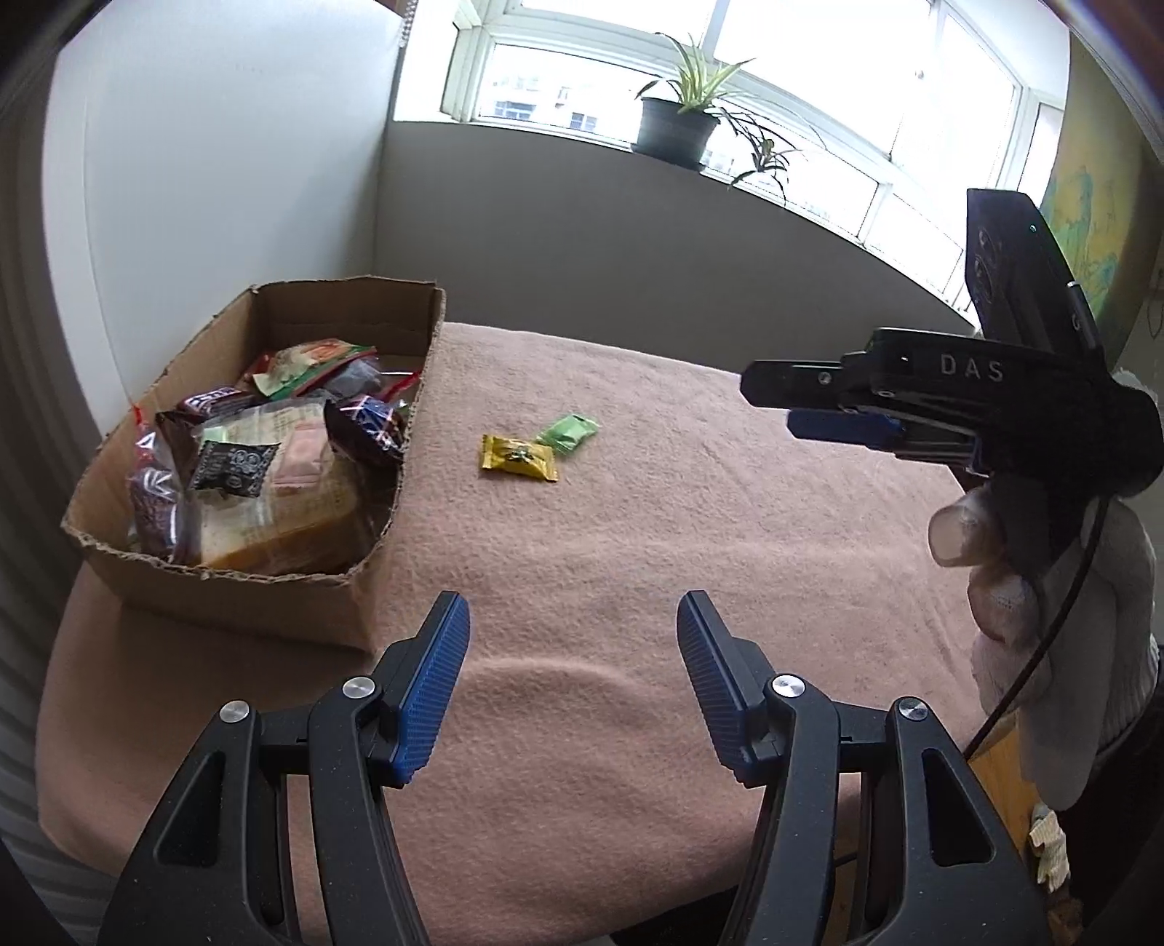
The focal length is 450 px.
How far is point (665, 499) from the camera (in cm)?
28.4
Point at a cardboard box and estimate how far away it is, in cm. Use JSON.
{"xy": [241, 583], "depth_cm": 11.6}
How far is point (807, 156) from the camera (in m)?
1.13
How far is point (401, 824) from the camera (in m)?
0.12
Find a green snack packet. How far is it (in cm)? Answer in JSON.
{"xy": [568, 431], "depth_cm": 30.0}
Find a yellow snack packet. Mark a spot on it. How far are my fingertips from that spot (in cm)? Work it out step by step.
Where the fingertips would meet: pixel (573, 601), depth ≈ 13.1 cm
Yellow snack packet: pixel (519, 457), depth ≈ 26.7 cm
Ahead = object depth − fingertip depth = 26.7 − 13.1 = 13.6 cm
Right of the fingertips ≈ -3.2 cm
Down from the fingertips ≈ -5.1 cm
Total distance = √(ahead² + right² + down²) = √(13.6² + (-3.2)² + (-5.1)²) = 14.9 cm
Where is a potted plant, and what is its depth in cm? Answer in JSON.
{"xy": [677, 124], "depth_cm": 56.6}
